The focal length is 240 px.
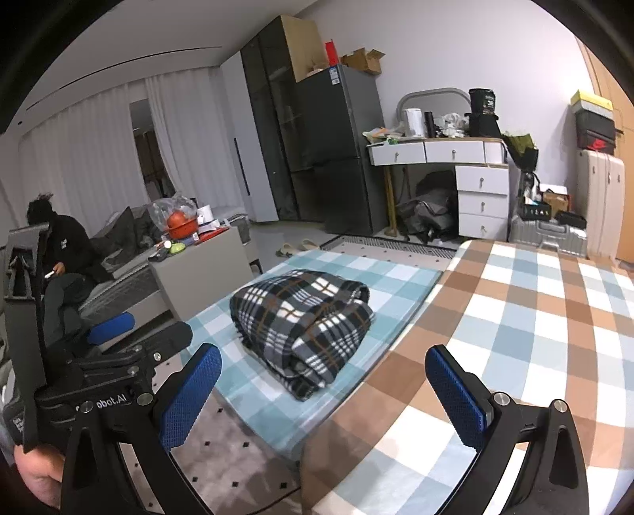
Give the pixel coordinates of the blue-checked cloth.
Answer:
(357, 269)

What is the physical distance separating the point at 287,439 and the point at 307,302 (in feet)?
0.63

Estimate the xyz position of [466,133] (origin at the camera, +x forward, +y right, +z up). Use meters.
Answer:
(1.076, 0.830, 0.837)

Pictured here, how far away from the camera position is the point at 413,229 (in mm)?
1592

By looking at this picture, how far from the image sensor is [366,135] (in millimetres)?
1466

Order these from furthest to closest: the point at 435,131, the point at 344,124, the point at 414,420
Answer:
1. the point at 344,124
2. the point at 435,131
3. the point at 414,420

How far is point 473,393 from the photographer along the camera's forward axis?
6.7 cm

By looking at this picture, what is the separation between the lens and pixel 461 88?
1.09 m

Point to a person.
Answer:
(63,254)

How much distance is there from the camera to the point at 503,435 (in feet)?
0.15

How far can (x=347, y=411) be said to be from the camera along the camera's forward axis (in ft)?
0.76

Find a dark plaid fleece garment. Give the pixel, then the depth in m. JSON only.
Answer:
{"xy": [303, 323], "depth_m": 0.306}

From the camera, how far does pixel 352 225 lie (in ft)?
6.10

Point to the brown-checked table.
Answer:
[535,317]

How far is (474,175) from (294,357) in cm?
133.8

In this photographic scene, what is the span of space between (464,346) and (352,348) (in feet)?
0.52

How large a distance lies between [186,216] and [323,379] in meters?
0.98

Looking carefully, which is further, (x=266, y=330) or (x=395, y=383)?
(x=266, y=330)

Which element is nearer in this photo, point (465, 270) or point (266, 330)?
point (266, 330)

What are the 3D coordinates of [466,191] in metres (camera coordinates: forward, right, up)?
(1.169, 0.803, 0.483)

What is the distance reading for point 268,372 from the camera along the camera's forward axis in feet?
1.25
